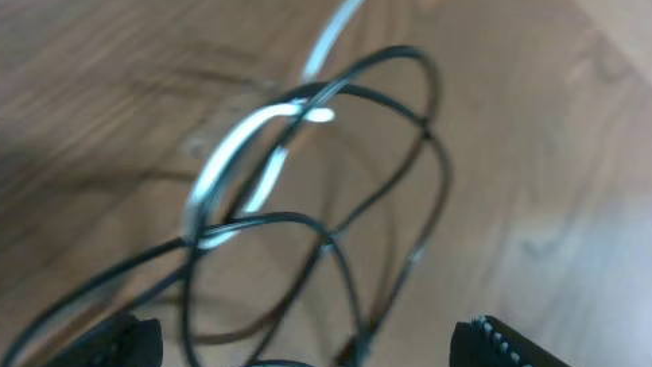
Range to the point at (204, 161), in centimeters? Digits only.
24.7
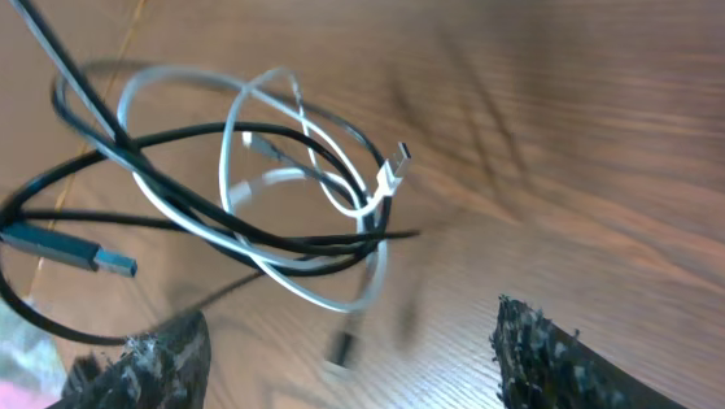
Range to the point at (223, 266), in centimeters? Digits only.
46.5
